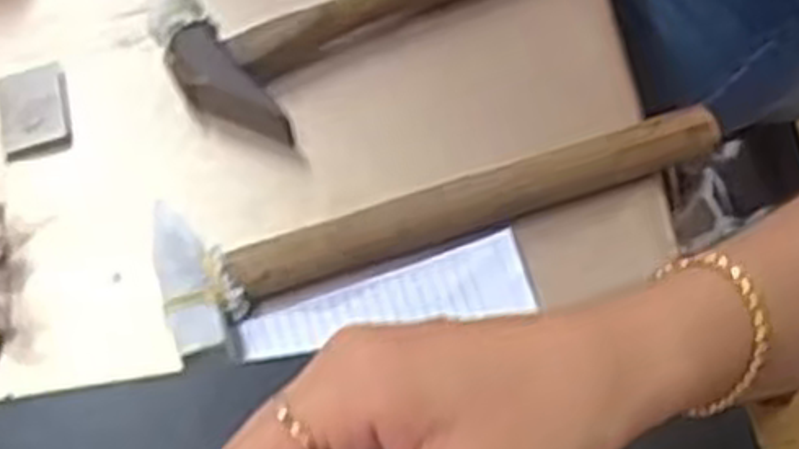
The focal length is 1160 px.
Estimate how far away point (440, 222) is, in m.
0.490
